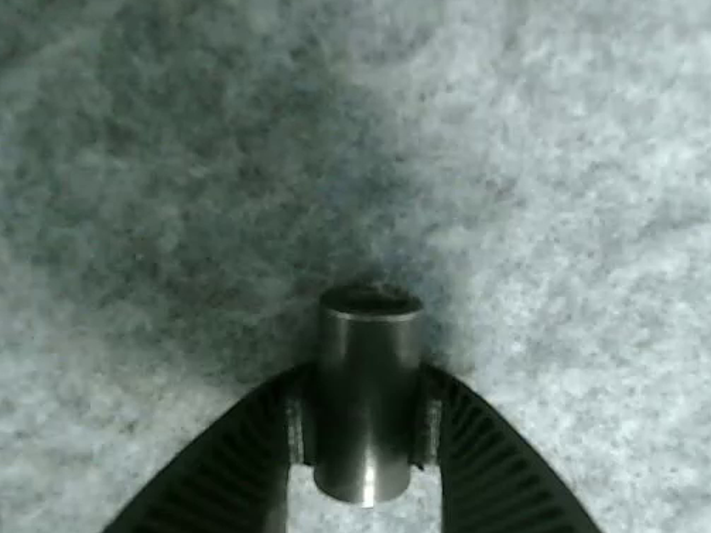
Could you check if the grey sleeve at 368,341 is closer to the camera than 5.2 centimetres? Yes or no? no
How far off is the grey carpet at 611,136 from whoever took this picture (cm)? Tell me briefly. 10.4 centimetres or so.
What is the distance between the camera and the spot at 291,412 (cm)? Tell me briefly. About 10.6 centimetres.
For this image, determine the depth of the spot at 318,181. Give it in cm. Answer in a sentence. It's about 10.8 centimetres away.
How far does the spot at 191,151 lie from the point of view of this shot (cm)? Answer in a sentence. I'd say 10.7 centimetres.
Determine whether the spot at 704,277 is positioned at a distance of less than 18 centimetres from the camera. Yes or no? yes
